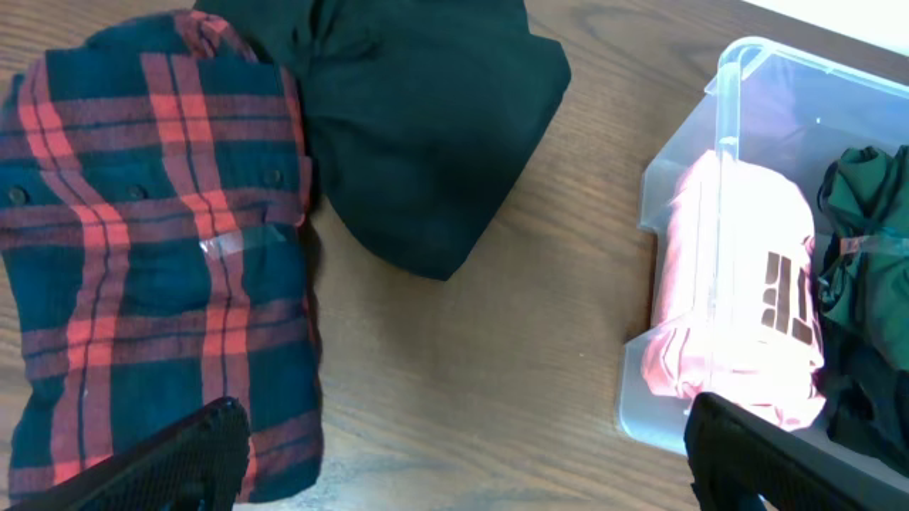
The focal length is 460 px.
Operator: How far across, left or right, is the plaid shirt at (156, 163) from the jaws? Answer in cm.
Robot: Left by 17.6 centimeters.
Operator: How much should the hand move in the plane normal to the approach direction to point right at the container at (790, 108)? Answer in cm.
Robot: Right by 23.2 centimeters, then up by 2.5 centimeters.
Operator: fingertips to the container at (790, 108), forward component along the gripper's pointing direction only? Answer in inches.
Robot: 10.3 inches.
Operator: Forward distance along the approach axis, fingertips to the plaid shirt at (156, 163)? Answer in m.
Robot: 0.193 meters.
